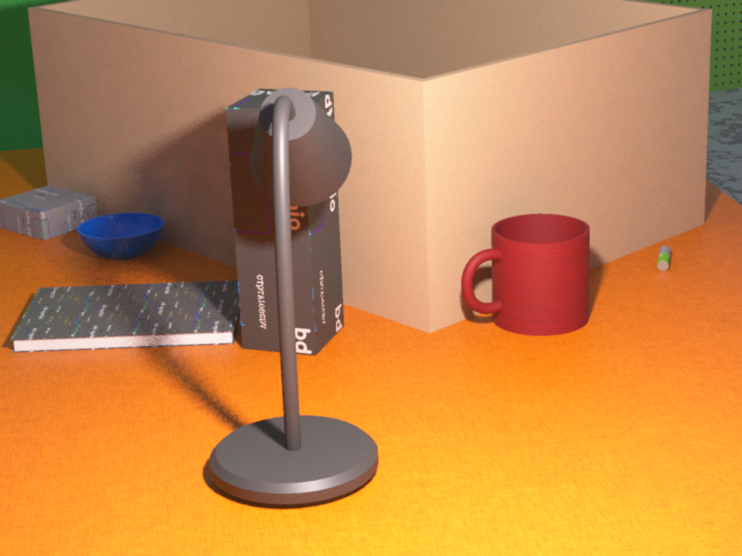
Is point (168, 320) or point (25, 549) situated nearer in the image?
point (25, 549)

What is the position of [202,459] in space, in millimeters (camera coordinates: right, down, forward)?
(-121, 131, 1131)

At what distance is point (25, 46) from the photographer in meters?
2.088

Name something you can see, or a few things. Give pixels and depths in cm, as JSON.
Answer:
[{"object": "battery", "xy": [664, 258], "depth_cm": 147.5}, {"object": "book", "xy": [130, 316], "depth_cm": 137.6}]

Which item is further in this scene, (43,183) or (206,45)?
(43,183)

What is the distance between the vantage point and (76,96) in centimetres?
166.3

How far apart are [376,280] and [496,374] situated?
17.4 cm

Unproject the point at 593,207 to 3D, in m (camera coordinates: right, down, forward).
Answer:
(0.208, -0.066, 1.466)

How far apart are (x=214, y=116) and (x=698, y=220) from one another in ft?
1.646

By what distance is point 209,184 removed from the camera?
5.008ft

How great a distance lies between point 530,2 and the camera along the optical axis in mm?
1684

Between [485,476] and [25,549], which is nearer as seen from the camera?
[25,549]

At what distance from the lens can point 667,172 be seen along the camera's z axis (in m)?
1.537

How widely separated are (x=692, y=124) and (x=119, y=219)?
0.587 meters

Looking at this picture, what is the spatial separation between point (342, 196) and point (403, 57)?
1.664 feet

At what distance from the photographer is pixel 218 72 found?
1.470 metres

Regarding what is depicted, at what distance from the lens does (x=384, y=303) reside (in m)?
1.380

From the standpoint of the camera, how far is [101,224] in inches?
63.04
